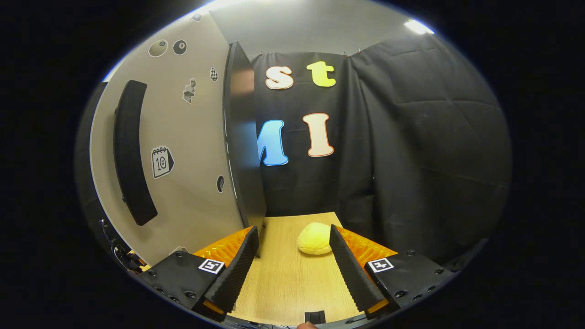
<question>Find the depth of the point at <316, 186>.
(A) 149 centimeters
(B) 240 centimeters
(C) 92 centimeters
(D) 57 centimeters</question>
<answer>C</answer>
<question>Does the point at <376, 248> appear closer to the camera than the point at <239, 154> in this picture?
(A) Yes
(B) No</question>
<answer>A</answer>
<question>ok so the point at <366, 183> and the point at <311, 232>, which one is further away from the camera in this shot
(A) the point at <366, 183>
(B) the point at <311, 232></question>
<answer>A</answer>
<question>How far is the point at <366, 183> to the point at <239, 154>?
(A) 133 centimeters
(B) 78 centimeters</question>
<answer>B</answer>
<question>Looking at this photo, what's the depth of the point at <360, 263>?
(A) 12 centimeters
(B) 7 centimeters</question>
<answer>B</answer>
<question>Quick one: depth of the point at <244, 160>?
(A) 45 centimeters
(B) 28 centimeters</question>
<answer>A</answer>
